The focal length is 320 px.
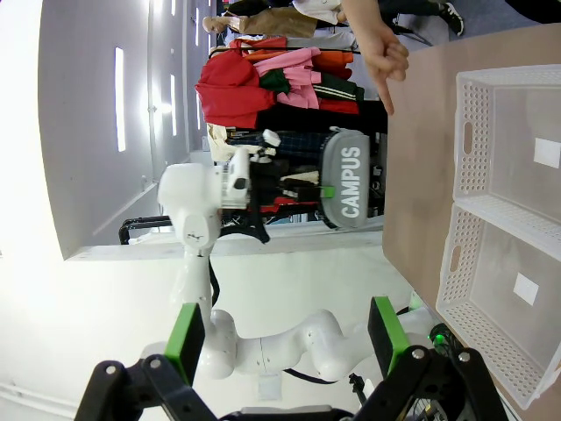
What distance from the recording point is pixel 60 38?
1548 mm

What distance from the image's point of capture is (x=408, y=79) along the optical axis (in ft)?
2.309

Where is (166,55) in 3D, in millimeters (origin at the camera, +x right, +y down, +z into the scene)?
(-1661, -2326, 4014)

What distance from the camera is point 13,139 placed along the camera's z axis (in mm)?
1469

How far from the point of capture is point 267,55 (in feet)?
5.367

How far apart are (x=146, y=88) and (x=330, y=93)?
268.9 cm

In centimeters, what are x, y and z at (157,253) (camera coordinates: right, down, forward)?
(-78.4, 23.5, 190.1)

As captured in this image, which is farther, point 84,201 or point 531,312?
point 84,201

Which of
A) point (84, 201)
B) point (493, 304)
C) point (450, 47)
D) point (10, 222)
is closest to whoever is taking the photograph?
point (493, 304)

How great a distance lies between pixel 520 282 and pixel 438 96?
0.411 m

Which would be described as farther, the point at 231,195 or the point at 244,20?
the point at 244,20

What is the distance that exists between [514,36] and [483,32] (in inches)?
54.26

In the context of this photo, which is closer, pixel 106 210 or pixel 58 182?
pixel 58 182

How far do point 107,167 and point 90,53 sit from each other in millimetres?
1016

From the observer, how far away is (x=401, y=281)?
2.068 metres

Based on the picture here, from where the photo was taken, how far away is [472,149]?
45.0 centimetres

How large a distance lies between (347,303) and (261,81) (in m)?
1.483

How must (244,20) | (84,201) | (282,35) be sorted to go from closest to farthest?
1. (84,201)
2. (244,20)
3. (282,35)

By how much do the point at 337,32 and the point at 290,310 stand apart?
8.941ft

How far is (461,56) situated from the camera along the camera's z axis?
0.484 metres

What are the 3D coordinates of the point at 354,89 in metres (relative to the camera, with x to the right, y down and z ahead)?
(0.422, -0.730, 1.702)

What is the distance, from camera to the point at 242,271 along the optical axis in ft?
6.165

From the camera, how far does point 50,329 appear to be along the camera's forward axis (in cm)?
188.3
